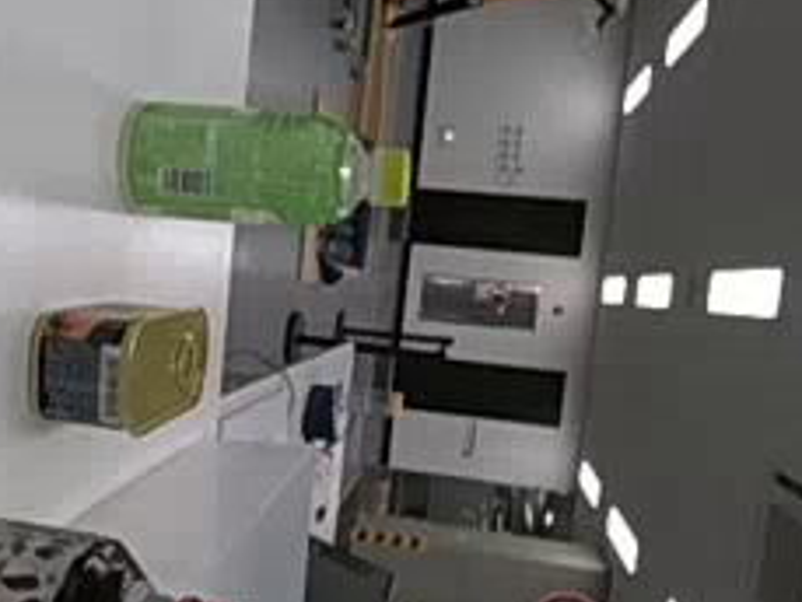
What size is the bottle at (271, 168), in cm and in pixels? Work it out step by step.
Real size ≈ 15.0 cm
Edges: (122, 155), (408, 180)
Size in the image = √((408 - 122)² + (180 - 155)²) = 287 px
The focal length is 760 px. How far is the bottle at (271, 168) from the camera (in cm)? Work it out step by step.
Distance = focal length · real size / size in the image = 760 · 15.0 / 287 = 39.7 cm
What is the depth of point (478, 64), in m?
9.228
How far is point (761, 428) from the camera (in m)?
4.349
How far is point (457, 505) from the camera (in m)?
10.034
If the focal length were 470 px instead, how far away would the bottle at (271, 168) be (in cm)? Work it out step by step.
Distance = focal length · real size / size in the image = 470 · 15.0 / 287 = 24.6 cm
